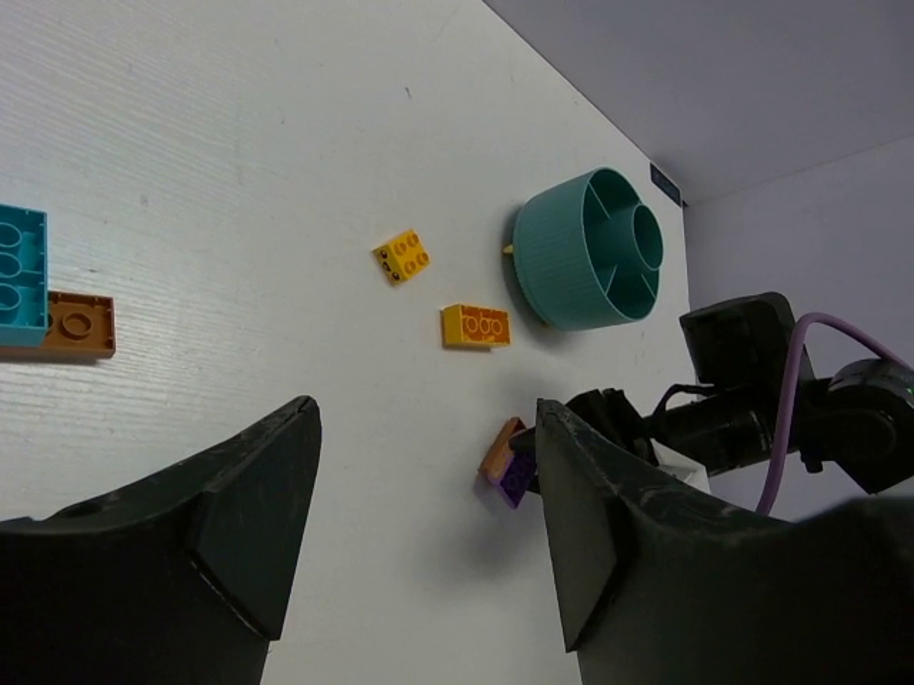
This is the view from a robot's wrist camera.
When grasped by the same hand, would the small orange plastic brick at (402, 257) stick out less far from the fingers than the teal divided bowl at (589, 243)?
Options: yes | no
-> yes
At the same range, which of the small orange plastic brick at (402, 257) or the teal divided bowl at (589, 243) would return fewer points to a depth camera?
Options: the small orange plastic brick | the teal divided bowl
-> the small orange plastic brick
